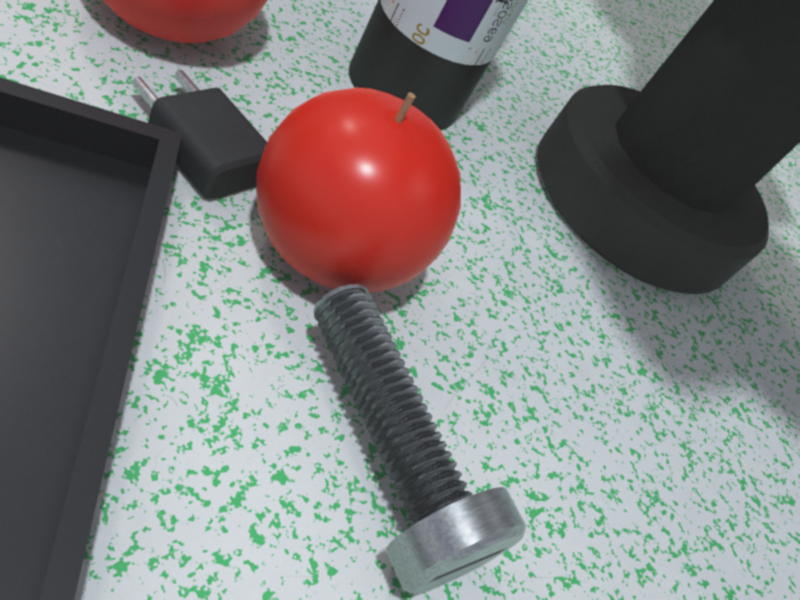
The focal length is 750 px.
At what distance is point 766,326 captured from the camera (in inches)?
15.14

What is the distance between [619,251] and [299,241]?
175mm

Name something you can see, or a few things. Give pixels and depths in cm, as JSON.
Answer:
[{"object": "bolt", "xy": [413, 453], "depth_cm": 21.1}]

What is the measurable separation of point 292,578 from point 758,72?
265 millimetres

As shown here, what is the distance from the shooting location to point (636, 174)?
1.148ft

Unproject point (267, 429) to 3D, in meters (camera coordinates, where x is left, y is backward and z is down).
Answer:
(0.040, -0.226, 0.039)

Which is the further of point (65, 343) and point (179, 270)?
point (179, 270)

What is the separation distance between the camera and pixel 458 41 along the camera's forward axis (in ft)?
1.061

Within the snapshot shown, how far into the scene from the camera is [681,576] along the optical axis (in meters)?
0.259

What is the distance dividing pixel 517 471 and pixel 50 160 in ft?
0.621

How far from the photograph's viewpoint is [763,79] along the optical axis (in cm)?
30.6

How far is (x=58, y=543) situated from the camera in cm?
16.6

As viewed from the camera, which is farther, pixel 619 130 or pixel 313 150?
pixel 619 130

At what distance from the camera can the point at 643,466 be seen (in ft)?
0.932

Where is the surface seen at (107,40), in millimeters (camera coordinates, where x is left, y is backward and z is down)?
(119, -304, -106)

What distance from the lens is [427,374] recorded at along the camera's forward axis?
26.6cm

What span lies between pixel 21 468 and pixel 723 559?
23.5cm

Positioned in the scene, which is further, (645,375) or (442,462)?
(645,375)
